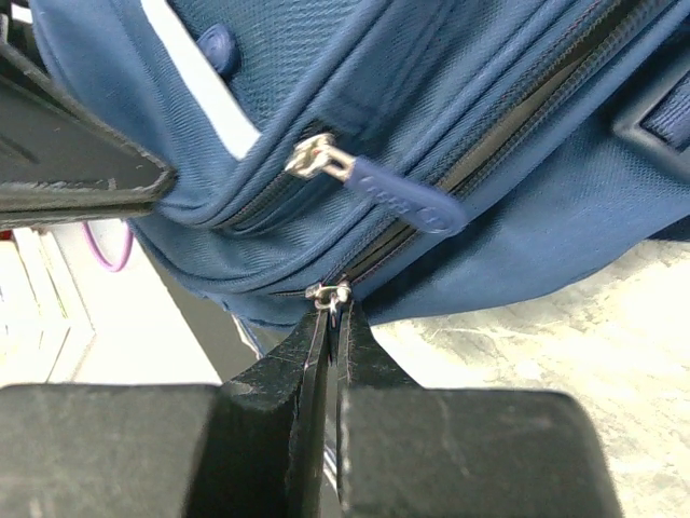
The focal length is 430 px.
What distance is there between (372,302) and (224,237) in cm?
5.4

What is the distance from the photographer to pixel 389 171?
101mm

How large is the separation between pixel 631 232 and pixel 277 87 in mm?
104

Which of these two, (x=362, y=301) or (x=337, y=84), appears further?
(x=362, y=301)

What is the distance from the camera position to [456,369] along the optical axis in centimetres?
21.4

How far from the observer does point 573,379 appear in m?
0.182

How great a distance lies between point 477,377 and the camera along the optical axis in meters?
0.208

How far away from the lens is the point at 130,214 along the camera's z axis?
0.453ft

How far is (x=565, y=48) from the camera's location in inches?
3.37

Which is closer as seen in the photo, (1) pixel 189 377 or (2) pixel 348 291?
(2) pixel 348 291

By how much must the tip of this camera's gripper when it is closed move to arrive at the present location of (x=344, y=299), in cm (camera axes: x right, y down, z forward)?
(0.3, -0.6, -2.6)

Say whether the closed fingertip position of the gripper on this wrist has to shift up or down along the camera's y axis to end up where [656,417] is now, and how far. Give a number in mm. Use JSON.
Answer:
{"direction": "down", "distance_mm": 45}

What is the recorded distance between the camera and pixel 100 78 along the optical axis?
13.9 centimetres

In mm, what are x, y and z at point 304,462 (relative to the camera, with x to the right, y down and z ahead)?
(-7, 31, 63)

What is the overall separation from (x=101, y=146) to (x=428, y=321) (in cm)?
16.3

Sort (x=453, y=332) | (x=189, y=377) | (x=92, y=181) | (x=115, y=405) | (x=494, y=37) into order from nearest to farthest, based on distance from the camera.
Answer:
(x=115, y=405), (x=494, y=37), (x=92, y=181), (x=453, y=332), (x=189, y=377)

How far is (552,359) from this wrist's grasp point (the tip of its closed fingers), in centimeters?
10.4

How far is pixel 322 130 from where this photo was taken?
101 millimetres

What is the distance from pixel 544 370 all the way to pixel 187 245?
16.0cm

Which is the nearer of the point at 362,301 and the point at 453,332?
the point at 362,301

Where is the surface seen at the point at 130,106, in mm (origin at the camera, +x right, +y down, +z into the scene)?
(-73, -49, 138)

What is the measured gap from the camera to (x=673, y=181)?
0.104 metres

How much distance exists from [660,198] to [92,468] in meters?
0.127

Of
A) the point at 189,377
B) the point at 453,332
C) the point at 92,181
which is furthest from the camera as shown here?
the point at 189,377

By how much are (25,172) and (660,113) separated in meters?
0.162

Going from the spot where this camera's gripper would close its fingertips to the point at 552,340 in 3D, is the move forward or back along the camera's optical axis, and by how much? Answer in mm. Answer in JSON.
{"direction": "forward", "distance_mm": 37}

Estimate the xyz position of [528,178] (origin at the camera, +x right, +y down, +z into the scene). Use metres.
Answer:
(0.047, -0.021, 0.113)
